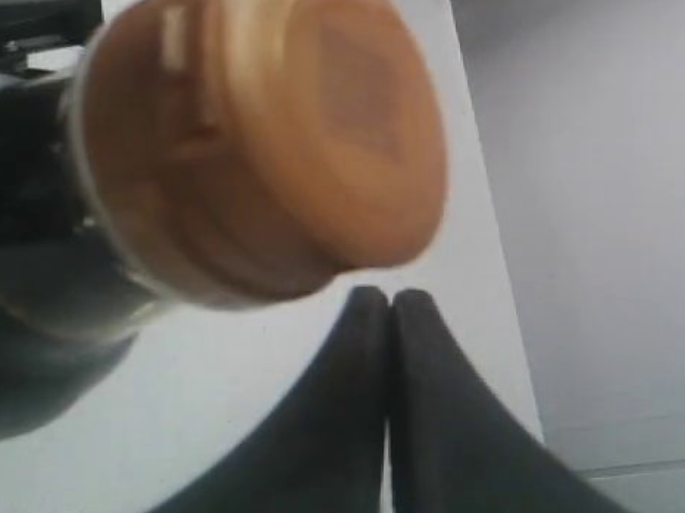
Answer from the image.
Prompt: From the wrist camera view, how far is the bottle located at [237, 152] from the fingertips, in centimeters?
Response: The gap is 6 centimeters.

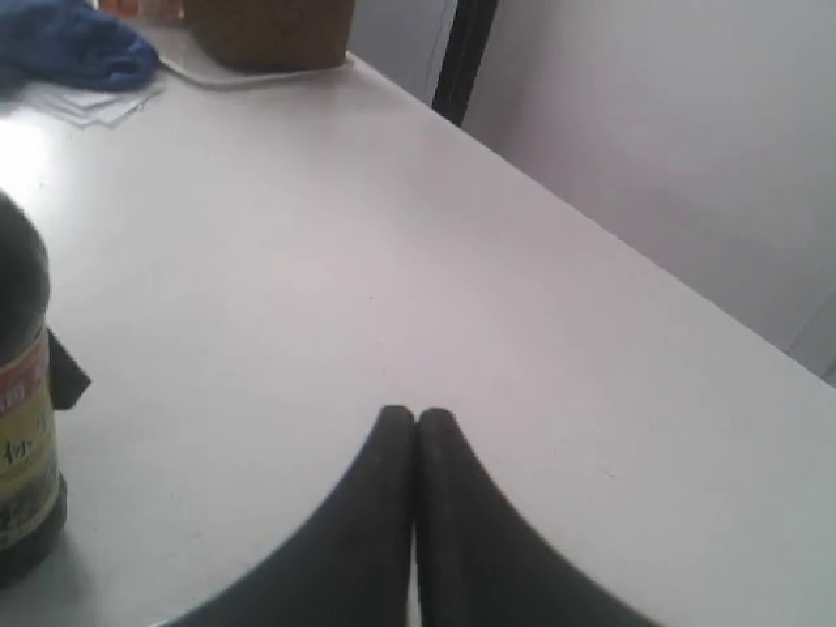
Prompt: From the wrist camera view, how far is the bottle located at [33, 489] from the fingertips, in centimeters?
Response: The gap is 19 centimeters.

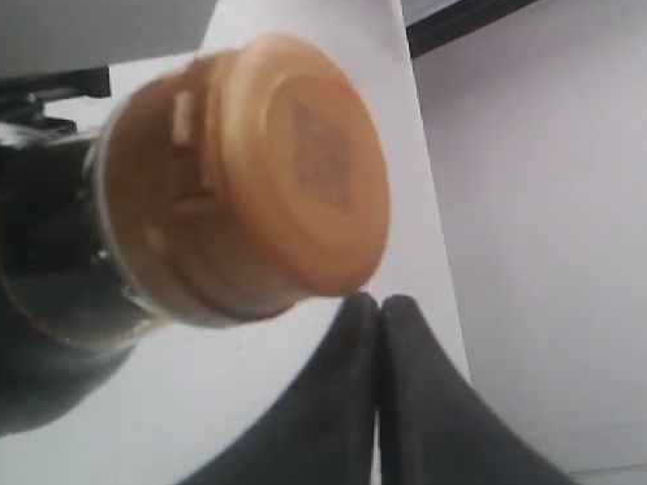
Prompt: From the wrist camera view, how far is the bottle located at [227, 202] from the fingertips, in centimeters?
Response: The gap is 5 centimeters.

